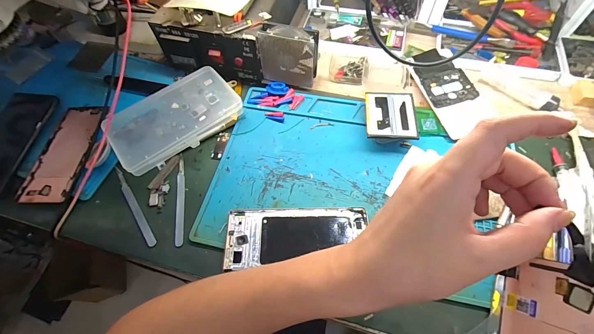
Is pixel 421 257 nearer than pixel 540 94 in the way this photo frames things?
Yes

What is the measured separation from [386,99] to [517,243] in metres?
0.27

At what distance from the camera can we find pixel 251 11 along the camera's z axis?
0.40 meters

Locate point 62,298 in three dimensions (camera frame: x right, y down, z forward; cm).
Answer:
(-75.7, 42.5, 91.0)

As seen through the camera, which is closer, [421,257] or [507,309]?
[421,257]

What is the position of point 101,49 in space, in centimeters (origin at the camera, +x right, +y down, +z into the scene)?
(-35.0, -21.1, 50.4)

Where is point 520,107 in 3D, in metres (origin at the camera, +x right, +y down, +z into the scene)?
(0.321, -0.085, 0.406)

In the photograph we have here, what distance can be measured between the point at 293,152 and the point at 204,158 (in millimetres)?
122

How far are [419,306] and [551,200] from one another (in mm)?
178

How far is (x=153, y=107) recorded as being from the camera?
1.331 ft

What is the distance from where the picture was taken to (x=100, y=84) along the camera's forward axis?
18.29 inches

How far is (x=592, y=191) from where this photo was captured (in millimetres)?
322

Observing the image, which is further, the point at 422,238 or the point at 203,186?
the point at 203,186

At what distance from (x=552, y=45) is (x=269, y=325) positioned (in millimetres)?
575

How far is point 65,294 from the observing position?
89.5 centimetres

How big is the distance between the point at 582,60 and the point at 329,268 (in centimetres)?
53.8

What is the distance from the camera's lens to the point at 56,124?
0.41m

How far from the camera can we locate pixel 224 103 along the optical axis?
0.42m

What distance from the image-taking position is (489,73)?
1.380ft

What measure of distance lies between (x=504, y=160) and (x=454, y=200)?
2.17 inches

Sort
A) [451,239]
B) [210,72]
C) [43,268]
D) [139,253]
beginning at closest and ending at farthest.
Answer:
[451,239] → [139,253] → [210,72] → [43,268]

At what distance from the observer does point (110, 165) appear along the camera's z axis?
37.7 cm

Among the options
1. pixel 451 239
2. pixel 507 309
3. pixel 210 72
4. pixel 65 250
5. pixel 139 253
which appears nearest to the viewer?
pixel 451 239
